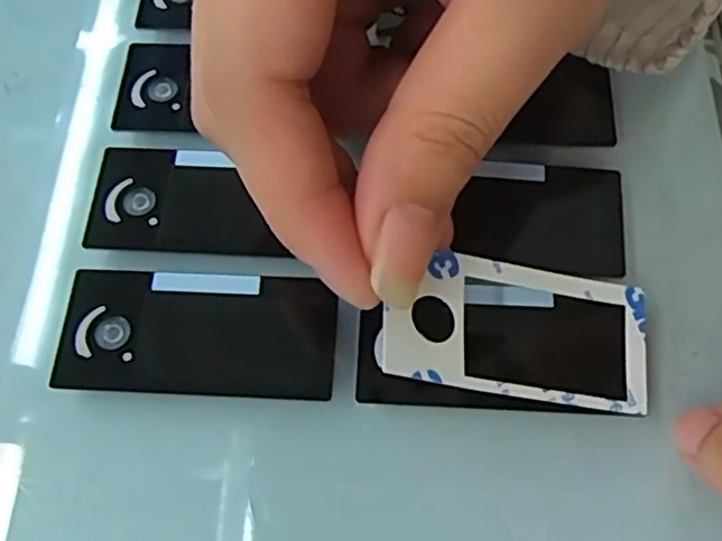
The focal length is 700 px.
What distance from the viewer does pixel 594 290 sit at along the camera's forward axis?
14.7cm

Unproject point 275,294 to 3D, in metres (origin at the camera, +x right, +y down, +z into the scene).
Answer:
(-0.019, 0.005, 0.156)

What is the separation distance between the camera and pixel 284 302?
155 mm

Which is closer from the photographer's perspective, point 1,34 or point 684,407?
point 684,407

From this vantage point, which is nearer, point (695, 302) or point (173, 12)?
point (695, 302)

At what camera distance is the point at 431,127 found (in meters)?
0.119

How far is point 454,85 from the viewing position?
118 mm

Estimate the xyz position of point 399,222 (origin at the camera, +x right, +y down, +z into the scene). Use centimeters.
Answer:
(0.7, -0.8, 12.3)

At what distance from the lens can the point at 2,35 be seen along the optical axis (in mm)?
1305

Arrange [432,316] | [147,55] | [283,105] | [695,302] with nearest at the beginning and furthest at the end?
[283,105]
[432,316]
[695,302]
[147,55]

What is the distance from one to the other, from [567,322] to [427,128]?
0.189 feet

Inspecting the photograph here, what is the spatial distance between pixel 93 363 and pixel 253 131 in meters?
0.068

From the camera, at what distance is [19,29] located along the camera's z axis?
1322 mm

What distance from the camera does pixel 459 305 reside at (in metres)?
0.136

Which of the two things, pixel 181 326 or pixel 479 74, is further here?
pixel 181 326

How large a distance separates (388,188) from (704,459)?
0.075 meters

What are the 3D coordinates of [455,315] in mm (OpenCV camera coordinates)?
(18, 9, 135)

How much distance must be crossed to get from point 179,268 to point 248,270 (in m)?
0.016

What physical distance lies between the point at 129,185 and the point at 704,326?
0.454 ft

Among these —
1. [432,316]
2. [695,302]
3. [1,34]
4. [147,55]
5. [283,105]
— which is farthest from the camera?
[1,34]

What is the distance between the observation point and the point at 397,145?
4.73 inches

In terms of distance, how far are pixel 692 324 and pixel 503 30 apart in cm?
8.6

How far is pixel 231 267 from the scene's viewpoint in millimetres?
158
